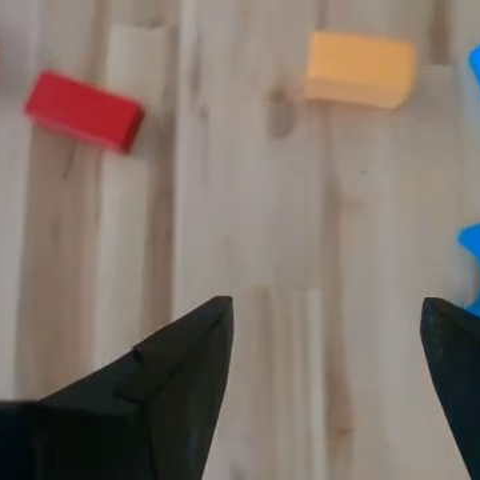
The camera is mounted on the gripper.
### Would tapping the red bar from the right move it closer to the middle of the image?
No

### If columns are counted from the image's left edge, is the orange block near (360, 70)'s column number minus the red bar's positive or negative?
Positive

